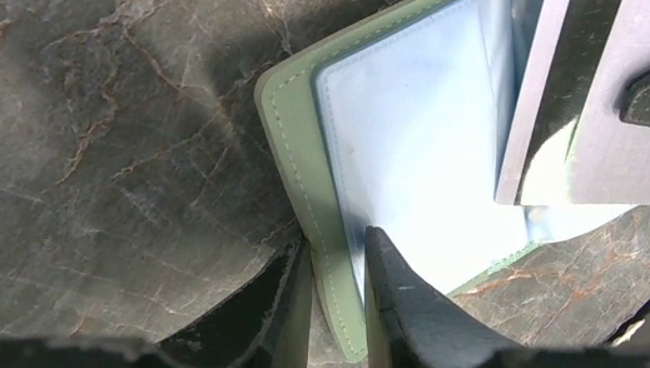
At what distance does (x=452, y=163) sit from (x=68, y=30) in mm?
102

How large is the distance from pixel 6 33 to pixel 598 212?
0.181 metres

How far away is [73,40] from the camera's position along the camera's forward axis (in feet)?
0.361

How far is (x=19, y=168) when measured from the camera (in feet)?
0.381

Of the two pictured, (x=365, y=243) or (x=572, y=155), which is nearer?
(x=365, y=243)

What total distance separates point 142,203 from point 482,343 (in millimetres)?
87

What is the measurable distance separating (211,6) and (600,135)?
11.5cm

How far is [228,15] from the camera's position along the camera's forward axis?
0.393 ft

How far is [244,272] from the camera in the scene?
150 mm

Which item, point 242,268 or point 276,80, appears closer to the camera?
point 276,80

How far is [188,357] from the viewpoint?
0.069 metres

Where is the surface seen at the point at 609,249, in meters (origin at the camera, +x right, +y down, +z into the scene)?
(0.115, 0.026, 0.214)

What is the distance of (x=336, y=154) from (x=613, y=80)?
80 millimetres

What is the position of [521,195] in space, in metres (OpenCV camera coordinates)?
(0.062, 0.004, 0.169)

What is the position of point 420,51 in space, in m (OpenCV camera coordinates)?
(0.024, -0.033, 0.132)

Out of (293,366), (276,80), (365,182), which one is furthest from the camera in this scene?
(365,182)

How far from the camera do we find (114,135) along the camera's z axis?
4.76 inches

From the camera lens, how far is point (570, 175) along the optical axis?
16.5 cm

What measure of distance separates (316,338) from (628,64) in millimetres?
120

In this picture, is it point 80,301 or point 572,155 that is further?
point 572,155

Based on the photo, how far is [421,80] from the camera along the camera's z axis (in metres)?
0.136

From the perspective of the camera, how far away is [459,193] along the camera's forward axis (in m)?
0.161

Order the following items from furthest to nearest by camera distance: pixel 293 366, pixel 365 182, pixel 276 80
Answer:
pixel 365 182, pixel 276 80, pixel 293 366
